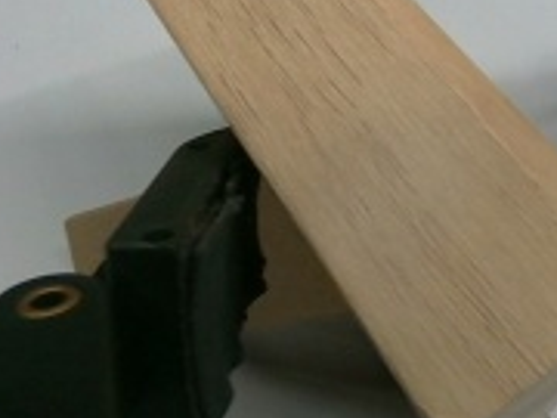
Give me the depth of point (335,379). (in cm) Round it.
around 18cm
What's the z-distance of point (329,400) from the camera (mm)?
around 177mm
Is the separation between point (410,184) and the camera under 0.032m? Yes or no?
no
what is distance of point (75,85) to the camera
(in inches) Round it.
around 9in
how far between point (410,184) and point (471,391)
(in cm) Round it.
around 2cm
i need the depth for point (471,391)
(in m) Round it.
around 0.06m
